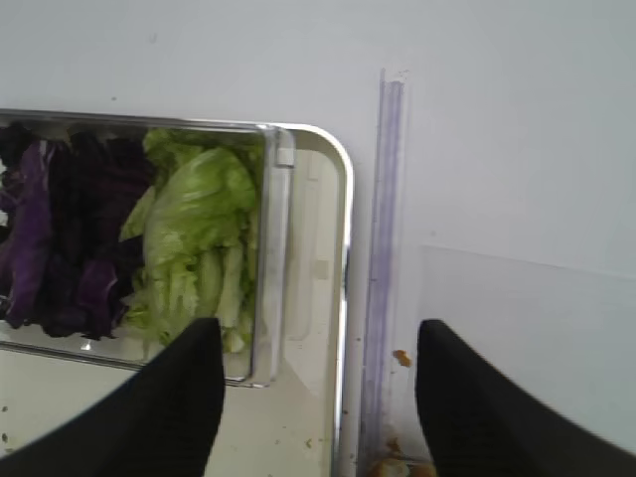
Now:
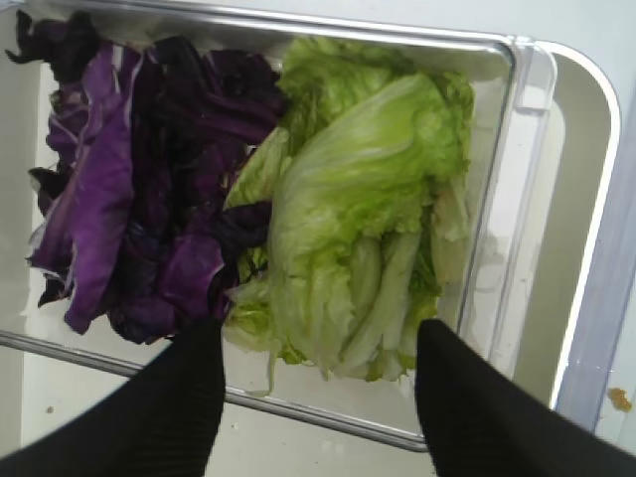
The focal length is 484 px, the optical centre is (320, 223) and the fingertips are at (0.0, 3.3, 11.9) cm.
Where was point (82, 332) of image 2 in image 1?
[18, 327]
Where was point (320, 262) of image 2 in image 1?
[174, 269]
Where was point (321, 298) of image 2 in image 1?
[176, 293]
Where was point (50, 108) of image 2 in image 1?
[0, 183]
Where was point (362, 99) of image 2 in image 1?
[186, 164]
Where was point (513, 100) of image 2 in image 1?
[270, 160]
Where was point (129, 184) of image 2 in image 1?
[49, 228]
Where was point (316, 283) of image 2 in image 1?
[172, 284]
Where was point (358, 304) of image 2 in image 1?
[205, 298]
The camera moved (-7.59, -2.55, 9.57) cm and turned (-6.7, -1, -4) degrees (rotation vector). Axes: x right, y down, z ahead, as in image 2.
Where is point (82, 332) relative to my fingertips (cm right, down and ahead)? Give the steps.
In image 1: (18, 327)
Lens distortion: small
Without the rotation = (18, 327) rotated by (6.7, 1, 4) degrees = (30, 248)
Parallax in y = 248 - 332 = -84 px
Pixels from centre = 248 - 223 = 25 px
Depth = (focal length * move down - pixels from centre * move ahead) / parallax = (484 * (-2.55) - 25 * 9.57) / (-84) = (-1234.2 - 239.25) / (-84) = -1473.45 / (-84) = 17.5 cm
Right of the camera = (x - centre x) * depth / focal length = (82 - 320) * 17.5 / 484 = -8.6 cm
Down from the camera = (y - centre y) * depth / focal length = (332 - 223) * 17.5 / 484 = 3.9 cm
Offset = (right, down, depth) - fingertips = (-8.6, 3.9, 17.5) - (0.0, 3.3, 11.9) = (-8.6, 0.6, 5.6) cm
Between the fingers? no
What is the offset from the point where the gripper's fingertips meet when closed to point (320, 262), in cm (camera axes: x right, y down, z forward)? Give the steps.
In image 1: (174, 269)
Lens distortion: small
Without the rotation = (174, 269) rotated by (6.7, 1, 4) degrees = (183, 202)
Parallax in x = 183 - 320 = -137 px
Pixels from centre = 183 - 320 = -137 px
Depth = (focal length * move right - pixels from centre * move ahead) / parallax = (484 * (-7.59) - (-137) * 9.57) / (-137) = (-3673.56 - (-1311.09)) / (-137) = -2362.47 / (-137) = 17.2 cm
Right of the camera = (x - centre x) * depth / focal length = (320 - 320) * 17.2 / 484 = 0.0 cm
Down from the camera = (y - centre y) * depth / focal length = (262 - 223) * 17.2 / 484 = 1.4 cm
Offset = (right, down, depth) - fingertips = (0.0, 1.4, 17.2) - (0.0, 3.3, 11.9) = (0.0, -1.9, 5.3) cm
Between the fingers? no
